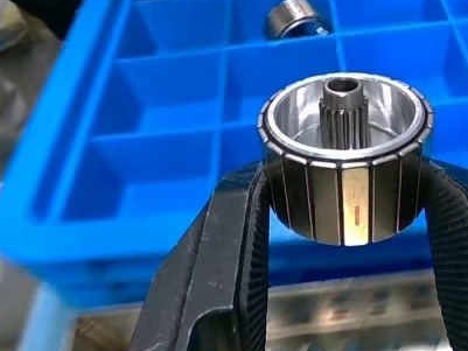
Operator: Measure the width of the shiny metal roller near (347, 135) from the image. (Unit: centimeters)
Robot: 3.0 centimeters
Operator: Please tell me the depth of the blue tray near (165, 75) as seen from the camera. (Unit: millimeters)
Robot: 218 millimeters
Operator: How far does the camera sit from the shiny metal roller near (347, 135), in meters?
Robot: 0.096 meters
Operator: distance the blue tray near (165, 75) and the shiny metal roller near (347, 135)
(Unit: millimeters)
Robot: 144 millimeters
